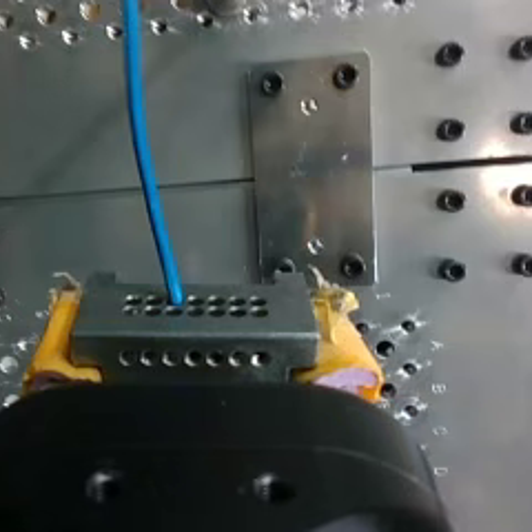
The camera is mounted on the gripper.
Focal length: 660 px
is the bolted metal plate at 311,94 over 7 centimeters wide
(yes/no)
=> no
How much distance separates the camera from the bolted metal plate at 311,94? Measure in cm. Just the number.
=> 28.3
